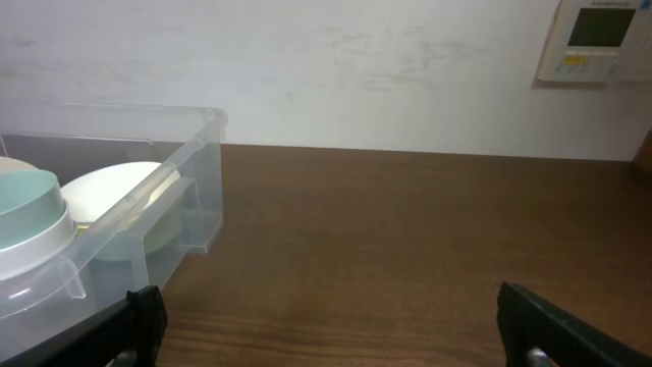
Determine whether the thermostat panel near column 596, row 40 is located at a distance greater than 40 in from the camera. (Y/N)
N.

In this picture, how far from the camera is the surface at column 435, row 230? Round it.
41 cm.

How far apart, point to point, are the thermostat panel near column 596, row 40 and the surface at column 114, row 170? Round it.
72 cm.

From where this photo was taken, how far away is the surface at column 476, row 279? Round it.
34 cm.

